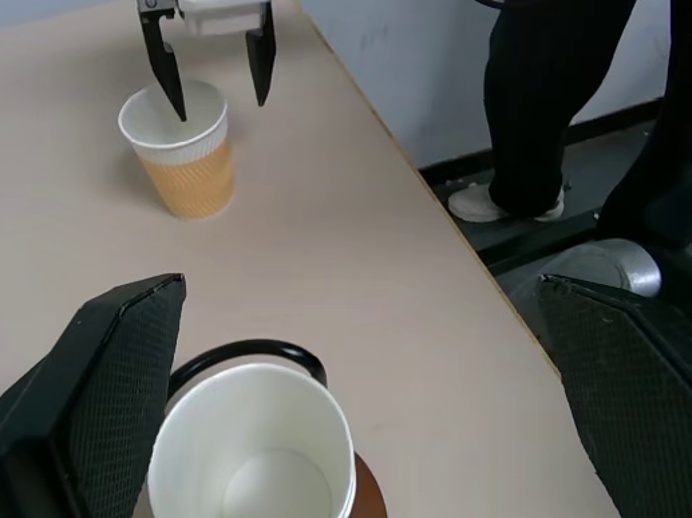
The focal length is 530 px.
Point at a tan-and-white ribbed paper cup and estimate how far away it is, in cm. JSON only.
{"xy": [185, 155], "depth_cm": 34.0}
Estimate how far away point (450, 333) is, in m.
0.328
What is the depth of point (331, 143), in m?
0.430
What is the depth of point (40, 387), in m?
0.064
